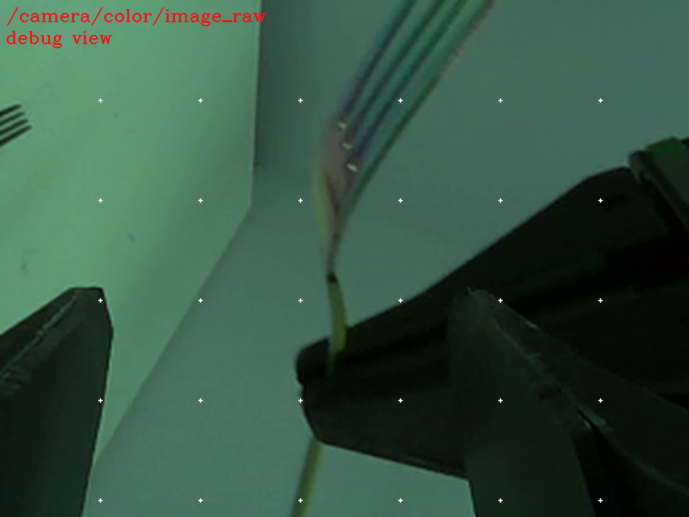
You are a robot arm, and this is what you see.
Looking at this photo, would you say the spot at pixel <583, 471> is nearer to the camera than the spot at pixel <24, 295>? Yes
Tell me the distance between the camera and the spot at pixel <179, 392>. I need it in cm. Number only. 73.8
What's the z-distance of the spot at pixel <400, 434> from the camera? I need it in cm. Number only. 17.7
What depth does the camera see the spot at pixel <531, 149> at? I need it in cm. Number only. 72.5
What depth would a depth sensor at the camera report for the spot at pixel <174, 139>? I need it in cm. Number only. 58.7
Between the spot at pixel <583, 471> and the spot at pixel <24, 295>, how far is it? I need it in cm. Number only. 41.8
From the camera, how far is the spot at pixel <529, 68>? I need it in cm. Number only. 66.2
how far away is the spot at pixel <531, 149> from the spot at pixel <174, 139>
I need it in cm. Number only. 29.2
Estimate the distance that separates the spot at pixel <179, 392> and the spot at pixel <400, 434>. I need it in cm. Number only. 58.3
